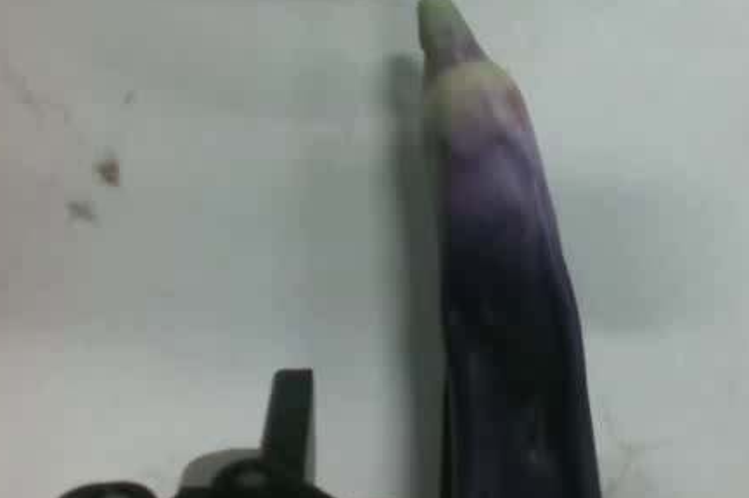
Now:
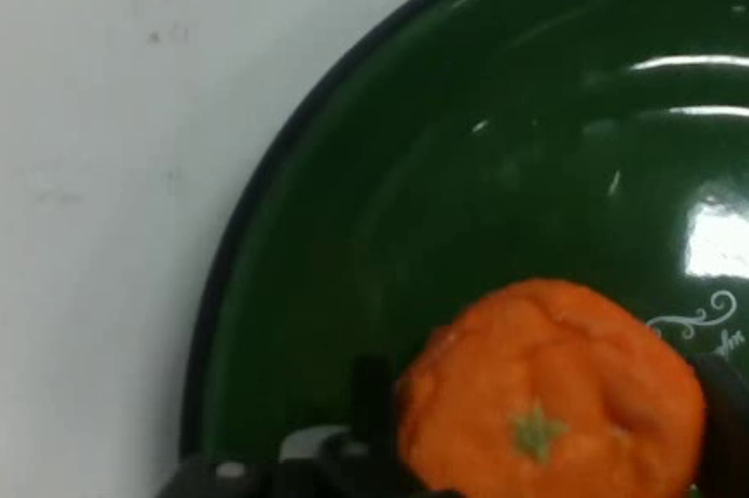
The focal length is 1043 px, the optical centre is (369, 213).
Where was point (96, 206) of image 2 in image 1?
out of view
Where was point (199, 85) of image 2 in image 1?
out of view
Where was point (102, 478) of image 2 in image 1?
out of view
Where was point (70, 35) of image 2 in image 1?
out of view
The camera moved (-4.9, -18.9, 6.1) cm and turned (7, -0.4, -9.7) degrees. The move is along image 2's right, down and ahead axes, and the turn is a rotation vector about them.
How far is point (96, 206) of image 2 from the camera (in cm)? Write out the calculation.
Same point in image 1: out of view, so can't triangulate
Estimated depth ~ 24.6 cm
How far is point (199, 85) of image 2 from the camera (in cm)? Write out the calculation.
Same point in image 1: out of view, so can't triangulate
Estimated depth ~ 25.2 cm
